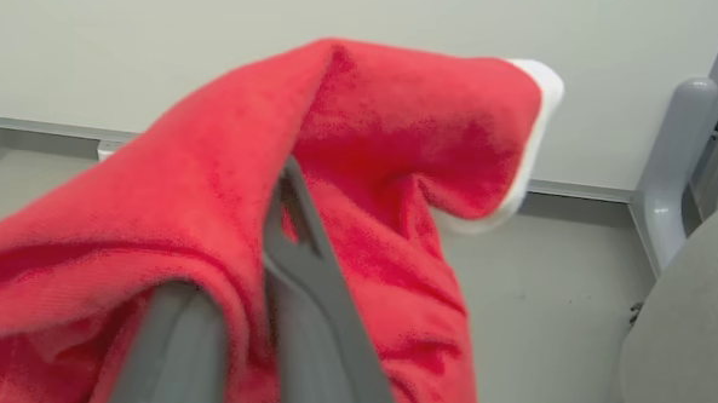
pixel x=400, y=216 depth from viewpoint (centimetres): 11.3
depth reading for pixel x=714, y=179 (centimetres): 74.7
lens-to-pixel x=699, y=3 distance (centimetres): 61.1
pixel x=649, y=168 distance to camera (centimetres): 75.3
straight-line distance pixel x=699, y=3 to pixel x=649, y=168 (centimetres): 21.0
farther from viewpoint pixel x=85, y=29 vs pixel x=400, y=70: pixel x=85, y=29
